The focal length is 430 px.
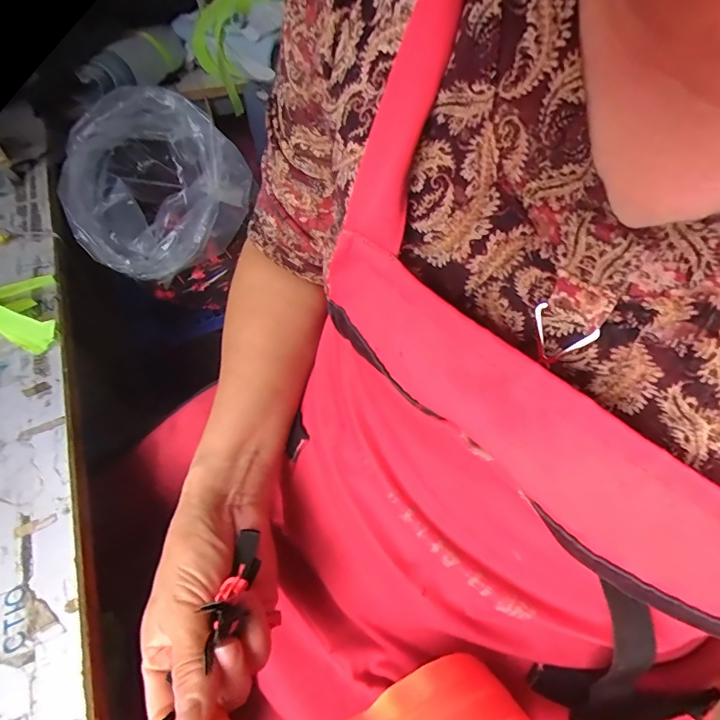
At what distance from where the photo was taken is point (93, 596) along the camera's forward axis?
304 millimetres

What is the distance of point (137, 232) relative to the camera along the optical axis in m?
0.631

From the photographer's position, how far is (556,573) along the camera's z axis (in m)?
0.218

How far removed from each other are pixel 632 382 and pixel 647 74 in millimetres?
103

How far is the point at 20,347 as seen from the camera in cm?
44.9

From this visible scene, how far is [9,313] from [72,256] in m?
0.166

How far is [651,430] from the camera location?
0.509 feet

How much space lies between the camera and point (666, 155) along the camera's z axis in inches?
5.64

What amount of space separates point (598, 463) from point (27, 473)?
0.424 m

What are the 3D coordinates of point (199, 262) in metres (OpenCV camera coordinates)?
(-0.247, -0.150, 0.663)

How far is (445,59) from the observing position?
16.0 cm

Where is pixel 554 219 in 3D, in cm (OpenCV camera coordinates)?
(7.1, -5.2, 15.9)

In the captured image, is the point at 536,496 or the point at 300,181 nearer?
the point at 536,496

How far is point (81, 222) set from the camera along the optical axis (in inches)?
23.81

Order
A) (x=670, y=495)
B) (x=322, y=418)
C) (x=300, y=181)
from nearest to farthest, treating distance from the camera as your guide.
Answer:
(x=670, y=495)
(x=300, y=181)
(x=322, y=418)

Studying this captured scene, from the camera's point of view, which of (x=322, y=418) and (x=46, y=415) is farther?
(x=46, y=415)

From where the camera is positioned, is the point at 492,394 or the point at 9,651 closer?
the point at 492,394

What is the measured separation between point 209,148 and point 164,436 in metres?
0.402

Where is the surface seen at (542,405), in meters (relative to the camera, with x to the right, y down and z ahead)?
(0.065, 0.016, 0.154)

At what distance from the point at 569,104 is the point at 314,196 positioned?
15.3cm

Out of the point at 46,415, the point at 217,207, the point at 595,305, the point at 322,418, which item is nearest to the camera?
the point at 595,305

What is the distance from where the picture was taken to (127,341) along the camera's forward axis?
0.696 metres

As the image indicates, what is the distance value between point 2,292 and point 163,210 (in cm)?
21.1
